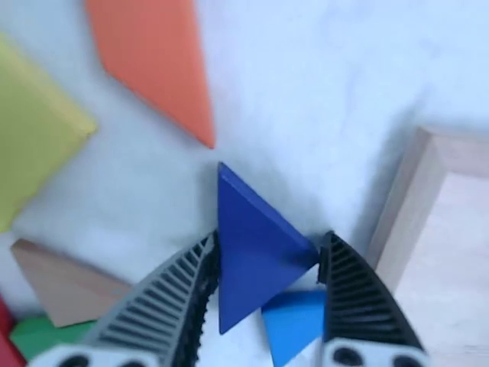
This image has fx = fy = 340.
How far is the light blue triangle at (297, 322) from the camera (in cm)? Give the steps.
Physical span ≈ 2.3 cm
Endpoints: (290, 291), (303, 349)
Apparent span = sqrt((303 - 290)^2 + (349 - 291)^2) = 59 px
Depth = focal length * physical span / apparent span = 340 * 2.3 / 59 = 13.3 cm
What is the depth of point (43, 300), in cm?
11.4
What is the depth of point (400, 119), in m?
0.100
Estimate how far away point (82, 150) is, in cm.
10.3
